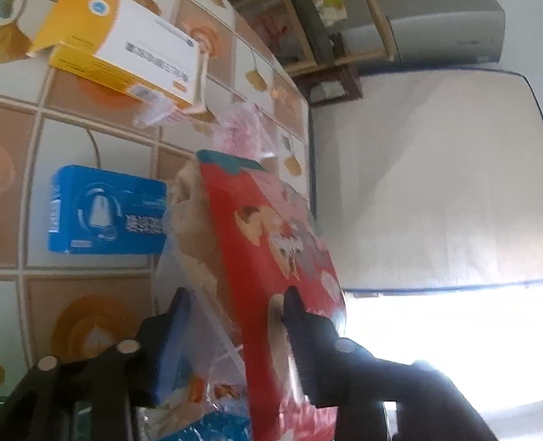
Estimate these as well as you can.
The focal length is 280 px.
Operator: Work out how far the blue tissue pack @ (102, 217) is from the camera's viewpoint. Round it. Reply in plain English.
Robot: 12 cm.
Operator: What's the depth to the yellow box @ (120, 47)? Round it. Reply in plain English.
Robot: It's about 13 cm away.
Operator: Is pixel (92, 185) farther from the camera than pixel (354, 237)?
Robot: no
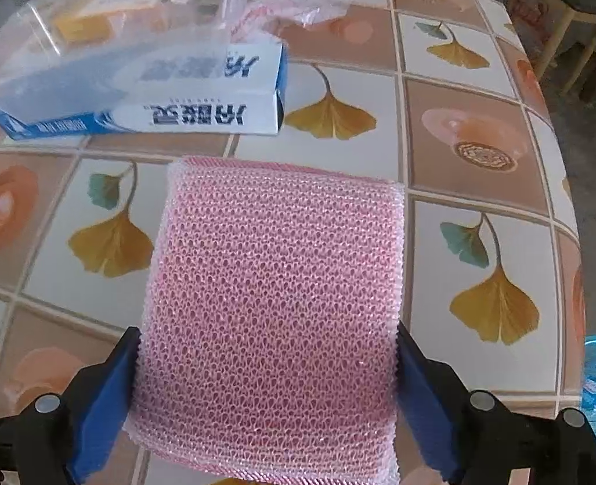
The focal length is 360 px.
Operator: Work out how far the crumpled pink wrapper @ (283, 10) is from the camera's viewpoint. Round it. Reply in plain English.
Robot: 21 cm.
Operator: What's the depth to pixel (486, 230)? Round it. Reply in plain English.
Robot: It's about 17 cm away.
Operator: Is pixel (160, 413) farther from the camera than pixel (421, 302)?
Robot: no
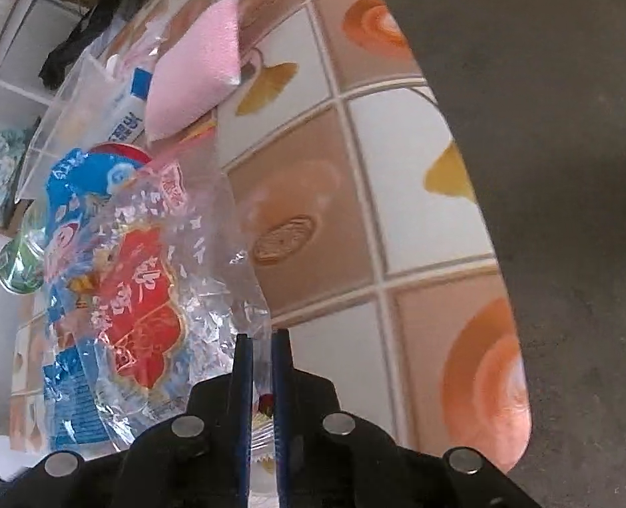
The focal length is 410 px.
Operator: Work out how far pixel (168, 301) is from the camera's viewpoint. Round it. Reply in plain English.
Robot: 16 cm.
Operator: What's the depth to the tiled table @ (329, 181)? Round it. Reply in plain English.
Robot: It's about 18 cm away.
Operator: Is pixel (10, 326) farther from the camera than pixel (308, 54)?
Robot: yes
